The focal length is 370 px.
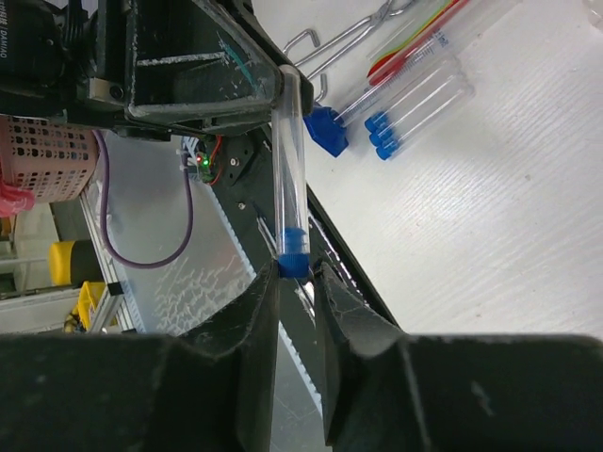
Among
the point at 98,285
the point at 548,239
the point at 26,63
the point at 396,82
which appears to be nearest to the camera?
the point at 26,63

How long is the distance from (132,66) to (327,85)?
22.1 centimetres

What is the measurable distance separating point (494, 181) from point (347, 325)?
0.22 metres

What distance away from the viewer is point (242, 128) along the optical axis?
0.624 ft

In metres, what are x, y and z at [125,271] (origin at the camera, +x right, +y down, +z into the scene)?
(-0.351, 0.089, 0.731)

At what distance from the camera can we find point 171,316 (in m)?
0.60

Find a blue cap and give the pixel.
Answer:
[293, 259]

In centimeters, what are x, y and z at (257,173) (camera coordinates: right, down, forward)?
(-5.1, -6.2, 43.0)

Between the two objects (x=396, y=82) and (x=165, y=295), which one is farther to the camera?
(x=165, y=295)

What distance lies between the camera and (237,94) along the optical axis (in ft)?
0.49

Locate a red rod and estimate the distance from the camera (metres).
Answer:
(415,42), 0.286 metres

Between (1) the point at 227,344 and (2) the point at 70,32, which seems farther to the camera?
(2) the point at 70,32

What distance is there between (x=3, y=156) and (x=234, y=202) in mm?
526

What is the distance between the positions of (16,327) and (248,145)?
3.67 metres

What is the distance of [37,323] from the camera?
317.2cm

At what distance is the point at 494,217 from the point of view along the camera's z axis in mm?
258

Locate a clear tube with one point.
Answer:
(287, 160)

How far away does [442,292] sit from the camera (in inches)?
11.30

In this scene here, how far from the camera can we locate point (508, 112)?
247mm

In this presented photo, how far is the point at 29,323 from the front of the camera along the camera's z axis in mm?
3137
